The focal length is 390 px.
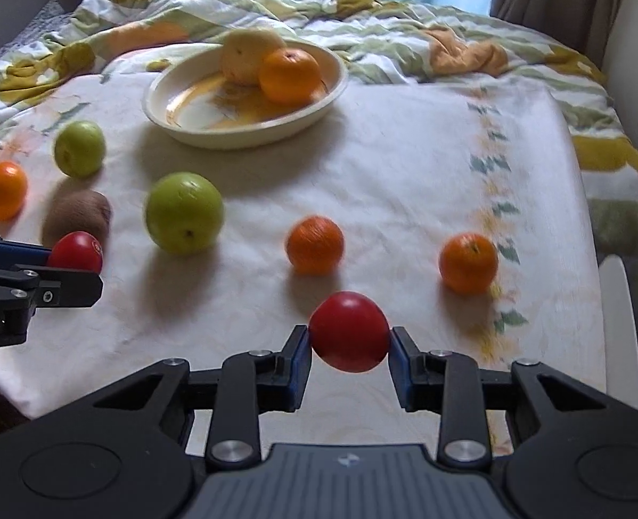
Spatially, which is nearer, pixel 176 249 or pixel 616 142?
pixel 176 249

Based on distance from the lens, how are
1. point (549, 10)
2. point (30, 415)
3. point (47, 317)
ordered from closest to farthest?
point (30, 415) < point (47, 317) < point (549, 10)

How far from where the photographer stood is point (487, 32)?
0.92 metres

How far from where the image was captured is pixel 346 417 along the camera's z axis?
190 millimetres

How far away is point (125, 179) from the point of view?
12.12 inches

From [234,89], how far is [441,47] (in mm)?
603

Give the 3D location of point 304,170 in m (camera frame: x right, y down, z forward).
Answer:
(-0.012, -0.068, 0.303)

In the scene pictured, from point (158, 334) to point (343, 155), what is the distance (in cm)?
19.6

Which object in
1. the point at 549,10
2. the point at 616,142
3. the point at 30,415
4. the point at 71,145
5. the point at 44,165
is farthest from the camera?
the point at 549,10

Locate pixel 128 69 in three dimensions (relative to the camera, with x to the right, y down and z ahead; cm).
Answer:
(-44.6, -42.6, 76.1)

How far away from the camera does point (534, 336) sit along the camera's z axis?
206 millimetres

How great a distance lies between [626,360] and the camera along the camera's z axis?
0.16 metres

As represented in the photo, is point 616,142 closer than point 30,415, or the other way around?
point 30,415

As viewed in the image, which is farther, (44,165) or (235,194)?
(44,165)

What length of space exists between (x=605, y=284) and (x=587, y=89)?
2.569 feet

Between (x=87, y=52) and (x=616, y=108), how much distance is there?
154.5 centimetres

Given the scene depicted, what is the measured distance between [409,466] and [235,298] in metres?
0.19

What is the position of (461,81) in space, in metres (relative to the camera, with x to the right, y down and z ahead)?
(0.304, -0.381, 0.754)

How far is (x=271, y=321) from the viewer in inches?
8.88

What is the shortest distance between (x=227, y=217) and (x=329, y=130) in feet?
0.41

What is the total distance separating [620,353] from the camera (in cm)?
17.0

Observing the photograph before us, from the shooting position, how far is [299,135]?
0.33 meters

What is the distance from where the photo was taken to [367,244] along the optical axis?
25.8 cm
